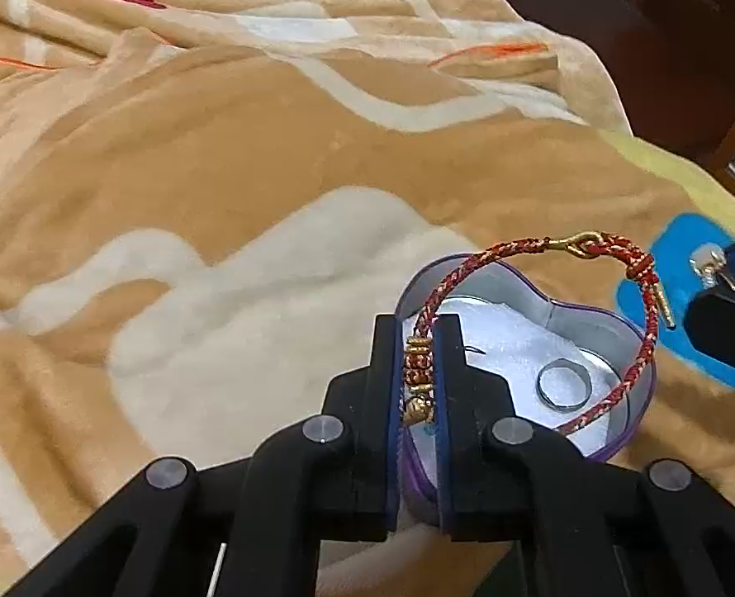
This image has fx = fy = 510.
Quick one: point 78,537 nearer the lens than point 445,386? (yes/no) yes
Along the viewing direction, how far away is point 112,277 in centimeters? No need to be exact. 21 cm
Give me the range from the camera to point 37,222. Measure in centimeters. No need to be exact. 21 cm
